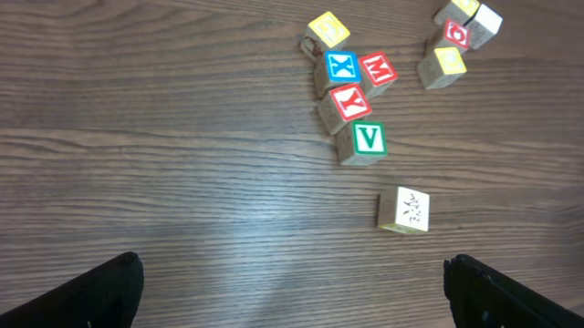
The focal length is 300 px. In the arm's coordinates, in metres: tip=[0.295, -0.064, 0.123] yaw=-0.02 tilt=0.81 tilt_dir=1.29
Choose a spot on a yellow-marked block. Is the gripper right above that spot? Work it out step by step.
Yellow-marked block: pixel (327, 33)
Going straight down, the gripper lands at: (243, 265)
Offset right in the picture ≈ 0.057 m
Offset up in the picture ≈ 0.195 m
Picture right, in the arm's axes = (cos(yaw), sin(yaw)) = (cos(-0.02), sin(-0.02)) = (1.000, -0.020)
Picture up, in the arm's axes = (-sin(yaw), cos(yaw)) = (0.020, 1.000)
Move = offset right · picture right + offset up · picture up = 0.057 · (1.000, -0.020) + 0.195 · (0.020, 1.000) = (0.061, 0.194) m
New position = tip + move = (0.295, -0.064) + (0.061, 0.194) = (0.356, 0.130) m
Distance to move = √(0.061² + 0.194²) = 0.203 m
Lined up (within 0.02 m)? 0.203 ≥ 0.02, so no
